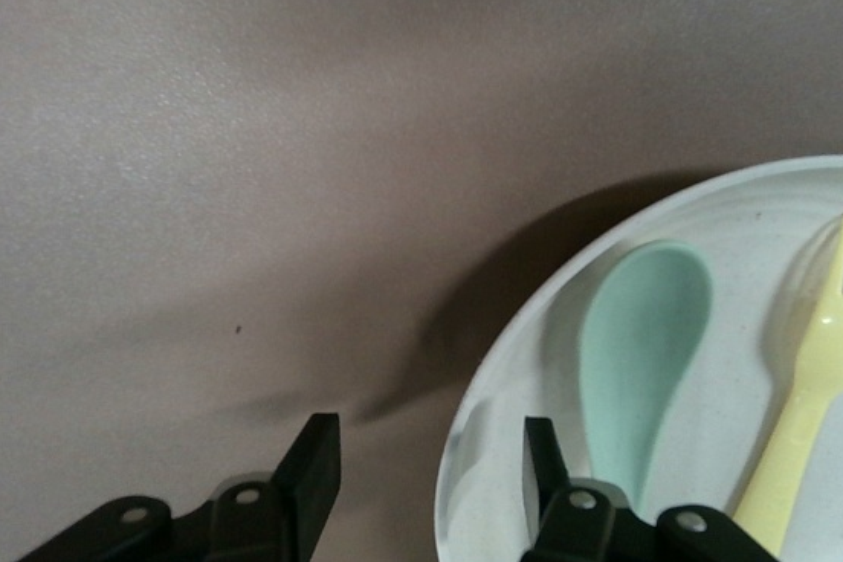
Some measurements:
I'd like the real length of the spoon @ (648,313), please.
Around 7.3 centimeters, longest side.
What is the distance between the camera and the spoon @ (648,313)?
That's 17.1 centimeters.
